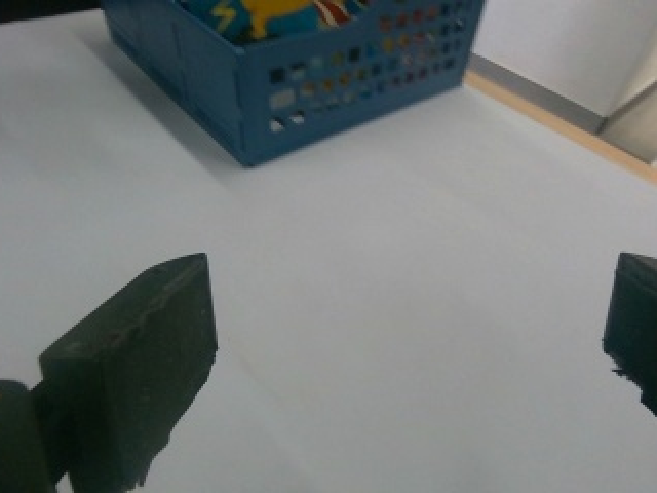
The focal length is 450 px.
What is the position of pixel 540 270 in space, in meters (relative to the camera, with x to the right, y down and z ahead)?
(0.142, 0.016, 0.285)

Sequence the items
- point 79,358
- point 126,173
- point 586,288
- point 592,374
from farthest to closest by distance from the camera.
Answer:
point 126,173 > point 586,288 > point 592,374 > point 79,358

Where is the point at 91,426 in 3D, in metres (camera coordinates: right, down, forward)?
(-0.032, 0.024, 0.064)

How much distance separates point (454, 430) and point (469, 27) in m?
0.357

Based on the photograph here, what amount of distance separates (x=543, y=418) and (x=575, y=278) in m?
0.110

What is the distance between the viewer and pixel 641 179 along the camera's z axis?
368 millimetres

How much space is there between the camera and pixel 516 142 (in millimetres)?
391

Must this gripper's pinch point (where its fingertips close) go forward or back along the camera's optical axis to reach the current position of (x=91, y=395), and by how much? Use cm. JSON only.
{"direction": "back", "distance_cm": 4.9}

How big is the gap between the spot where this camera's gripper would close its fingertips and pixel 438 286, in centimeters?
16.8

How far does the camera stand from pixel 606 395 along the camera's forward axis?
225 mm

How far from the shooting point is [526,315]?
259 millimetres

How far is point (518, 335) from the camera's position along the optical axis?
0.249 m

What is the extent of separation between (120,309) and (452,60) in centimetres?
42.0

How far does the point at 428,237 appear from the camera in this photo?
0.984 feet

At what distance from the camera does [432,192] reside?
33.4 cm

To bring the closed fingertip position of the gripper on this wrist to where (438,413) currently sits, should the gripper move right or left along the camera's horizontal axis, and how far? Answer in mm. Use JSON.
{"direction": "right", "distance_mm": 35}

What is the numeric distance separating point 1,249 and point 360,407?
0.225m

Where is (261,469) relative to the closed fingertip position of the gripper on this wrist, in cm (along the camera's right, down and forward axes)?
(-4.8, 9.0, 8.5)

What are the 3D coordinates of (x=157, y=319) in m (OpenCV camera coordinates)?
(-0.027, 0.012, 0.074)

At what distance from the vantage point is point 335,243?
0.291m

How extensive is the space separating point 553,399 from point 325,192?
0.198 metres

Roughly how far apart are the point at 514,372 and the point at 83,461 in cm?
21.8

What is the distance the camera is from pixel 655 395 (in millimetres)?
73

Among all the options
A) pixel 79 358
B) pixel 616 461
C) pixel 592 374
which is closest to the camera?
pixel 79 358

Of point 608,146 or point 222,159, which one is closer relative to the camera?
point 222,159

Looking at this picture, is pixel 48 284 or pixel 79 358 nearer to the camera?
pixel 79 358

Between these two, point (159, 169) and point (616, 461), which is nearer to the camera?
point (616, 461)
